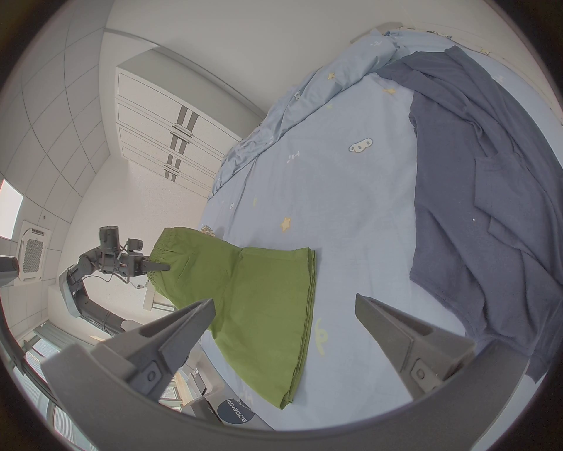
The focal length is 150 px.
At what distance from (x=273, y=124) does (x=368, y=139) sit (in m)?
0.54

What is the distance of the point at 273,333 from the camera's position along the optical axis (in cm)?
23.8

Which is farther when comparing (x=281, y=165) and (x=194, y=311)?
(x=281, y=165)

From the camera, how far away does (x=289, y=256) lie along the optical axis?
0.28m

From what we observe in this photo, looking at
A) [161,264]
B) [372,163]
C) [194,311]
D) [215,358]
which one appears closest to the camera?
[194,311]

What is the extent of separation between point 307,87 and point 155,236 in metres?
3.32

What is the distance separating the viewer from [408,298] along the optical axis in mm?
130

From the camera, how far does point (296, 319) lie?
223 millimetres

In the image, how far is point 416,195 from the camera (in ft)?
0.51

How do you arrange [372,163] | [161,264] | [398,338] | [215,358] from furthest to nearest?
[215,358], [161,264], [372,163], [398,338]

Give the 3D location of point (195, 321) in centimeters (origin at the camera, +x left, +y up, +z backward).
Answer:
(4.6, -5.0, -6.6)

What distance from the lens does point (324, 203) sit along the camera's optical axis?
0.29 m

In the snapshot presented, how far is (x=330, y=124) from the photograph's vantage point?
0.38 m

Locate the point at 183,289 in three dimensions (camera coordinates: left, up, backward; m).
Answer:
(0.241, -0.155, -0.317)

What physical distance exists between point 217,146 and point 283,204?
1436mm

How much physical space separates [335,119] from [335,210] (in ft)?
1.02

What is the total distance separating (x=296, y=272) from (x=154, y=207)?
3.07m

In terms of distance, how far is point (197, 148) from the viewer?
1.45 m

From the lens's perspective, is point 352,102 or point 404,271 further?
point 352,102

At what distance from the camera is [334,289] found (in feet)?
0.67

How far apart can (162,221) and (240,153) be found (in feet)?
8.29

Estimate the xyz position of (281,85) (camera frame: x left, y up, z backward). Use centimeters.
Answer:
(-0.3, 137.0, -115.4)
